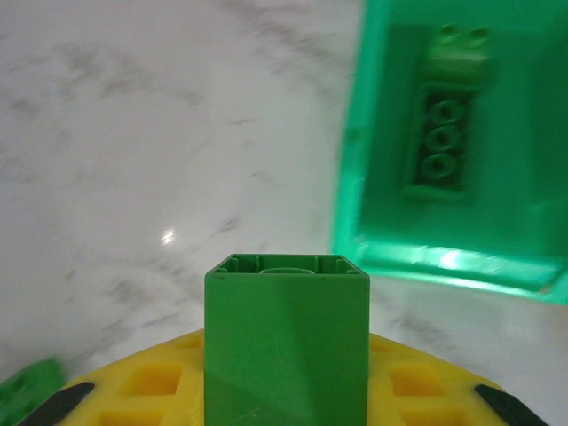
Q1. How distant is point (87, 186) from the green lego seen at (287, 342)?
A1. 23.6 cm

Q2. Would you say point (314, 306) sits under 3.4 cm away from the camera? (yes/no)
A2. no

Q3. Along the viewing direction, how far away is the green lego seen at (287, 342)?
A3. 6.2 cm

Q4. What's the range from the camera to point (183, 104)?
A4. 24.7 cm

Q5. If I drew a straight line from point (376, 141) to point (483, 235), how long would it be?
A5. 8.5 cm

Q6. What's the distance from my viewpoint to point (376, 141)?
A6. 22.2 cm

